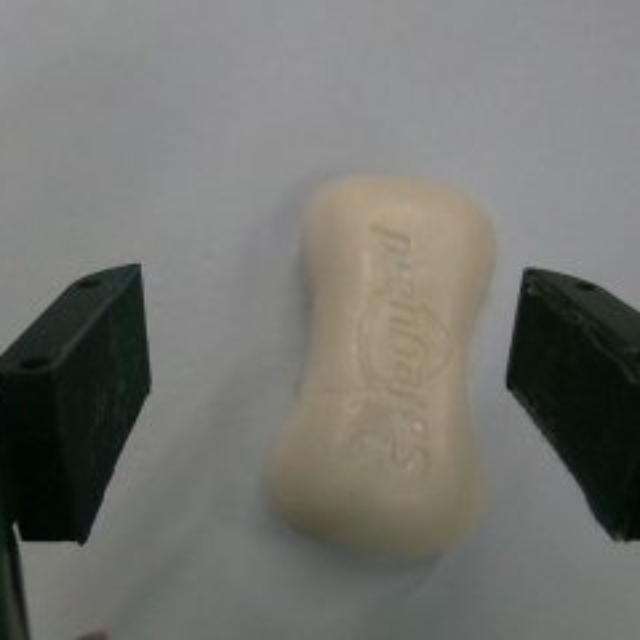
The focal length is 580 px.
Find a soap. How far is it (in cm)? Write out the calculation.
Location: (388, 361)
Edge pixels: (369, 549), (394, 177)
Size in the image = √((394 − 369)² + (549 − 177)²) = 373 px
Actual size ≈ 8.9 cm
Depth = focal length × actual size / size in the image = 580 × 8.9 / 373 = 13.8 cm
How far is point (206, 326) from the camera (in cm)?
16.4
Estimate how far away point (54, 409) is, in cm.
7.3
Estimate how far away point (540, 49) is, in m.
0.19
